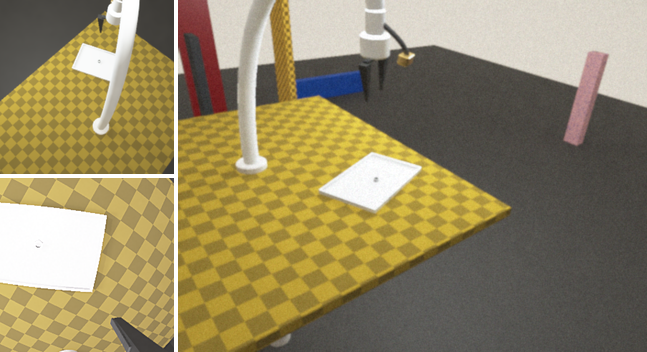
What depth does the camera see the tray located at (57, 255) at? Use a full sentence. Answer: Seen from the camera, the tray located at (57, 255) lies at a depth of 38.4 cm.
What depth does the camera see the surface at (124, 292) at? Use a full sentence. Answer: Seen from the camera, the surface at (124, 292) lies at a depth of 46.9 cm.
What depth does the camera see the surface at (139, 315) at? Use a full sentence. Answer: Seen from the camera, the surface at (139, 315) lies at a depth of 51.7 cm.
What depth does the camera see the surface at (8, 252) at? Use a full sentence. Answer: Seen from the camera, the surface at (8, 252) lies at a depth of 35.5 cm.
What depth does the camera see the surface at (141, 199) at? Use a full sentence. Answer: Seen from the camera, the surface at (141, 199) lies at a depth of 39.3 cm.
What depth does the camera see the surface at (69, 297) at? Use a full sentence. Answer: Seen from the camera, the surface at (69, 297) lies at a depth of 43.2 cm.
